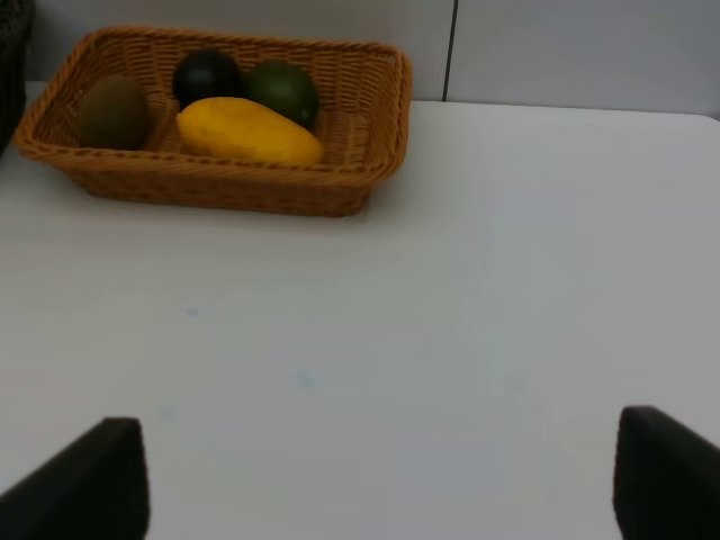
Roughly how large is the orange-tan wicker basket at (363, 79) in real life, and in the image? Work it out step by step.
True size ≈ 29.7 cm
Endpoints: (31, 107), (407, 133)
Size in pixels = sqrt((407 - 31)^2 + (133 - 107)^2) = 377 px
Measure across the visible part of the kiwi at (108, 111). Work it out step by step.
True size ≈ 5.6 cm
Endpoints: (79, 111), (149, 111)
Size in pixels = 149 - 79 = 70 px
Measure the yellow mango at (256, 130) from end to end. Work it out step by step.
True size ≈ 11.2 cm
Endpoints: (176, 122), (314, 136)
Size in pixels = sqrt((314 - 176)^2 + (136 - 122)^2) = 139 px
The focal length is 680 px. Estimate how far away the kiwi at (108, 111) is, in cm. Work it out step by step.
Depth = focal length * true size / size in pixels = 680 * 5.6 / 70 = 54.4 cm
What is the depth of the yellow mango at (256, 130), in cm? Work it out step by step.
Depth = focal length * true size / size in pixels = 680 * 11.2 / 139 = 54.8 cm
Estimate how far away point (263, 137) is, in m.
0.533
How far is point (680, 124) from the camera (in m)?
0.675
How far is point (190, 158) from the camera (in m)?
0.514
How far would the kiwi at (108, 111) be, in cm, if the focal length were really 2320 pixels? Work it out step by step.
Depth = focal length * true size / size in pixels = 2320 * 5.6 / 70 = 185.6 cm
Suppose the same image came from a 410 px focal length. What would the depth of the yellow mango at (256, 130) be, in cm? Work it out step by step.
Depth = focal length * true size / size in pixels = 410 * 11.2 / 139 = 33.0 cm
